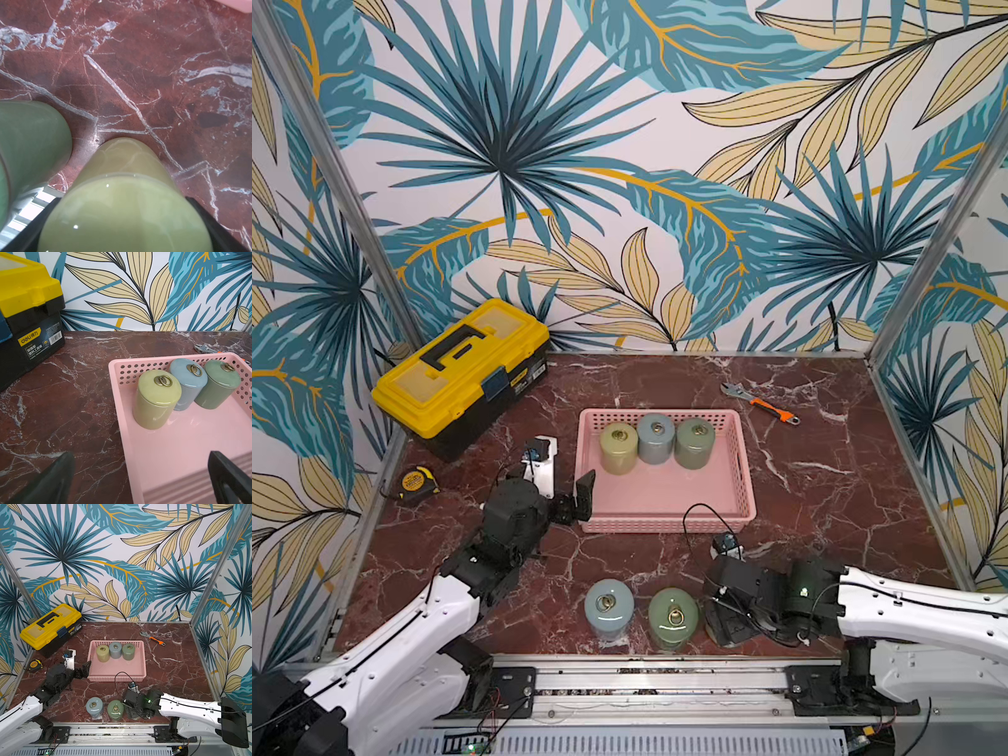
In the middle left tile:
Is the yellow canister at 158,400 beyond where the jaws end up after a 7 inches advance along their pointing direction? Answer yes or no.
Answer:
No.
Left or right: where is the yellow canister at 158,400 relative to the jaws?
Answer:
right
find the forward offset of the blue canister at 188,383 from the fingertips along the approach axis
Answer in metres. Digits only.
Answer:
0.172
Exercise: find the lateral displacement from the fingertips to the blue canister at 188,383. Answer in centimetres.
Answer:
right 9.0
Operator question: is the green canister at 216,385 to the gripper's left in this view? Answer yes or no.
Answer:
No.
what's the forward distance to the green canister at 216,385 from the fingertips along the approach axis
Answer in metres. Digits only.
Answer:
0.192
